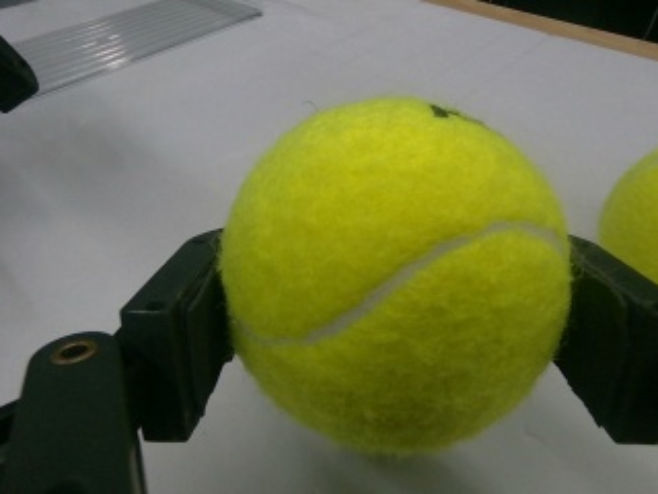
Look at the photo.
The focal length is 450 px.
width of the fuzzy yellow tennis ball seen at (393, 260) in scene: 5.1 cm
